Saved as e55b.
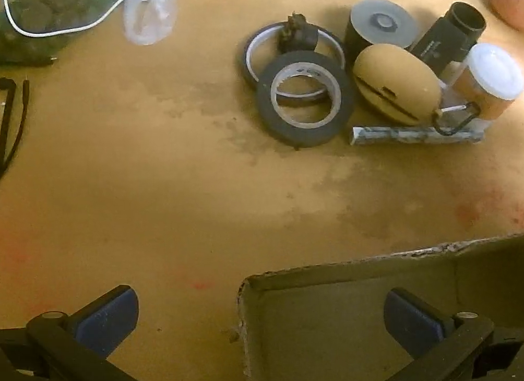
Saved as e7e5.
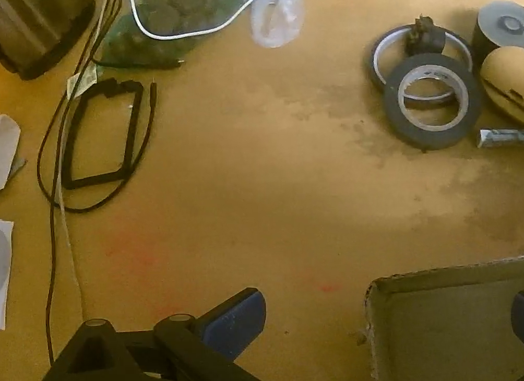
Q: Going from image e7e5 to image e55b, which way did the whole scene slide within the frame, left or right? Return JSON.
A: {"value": "left"}
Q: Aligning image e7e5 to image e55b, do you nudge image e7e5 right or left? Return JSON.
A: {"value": "left"}
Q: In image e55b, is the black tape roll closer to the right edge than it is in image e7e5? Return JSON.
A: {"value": "no"}
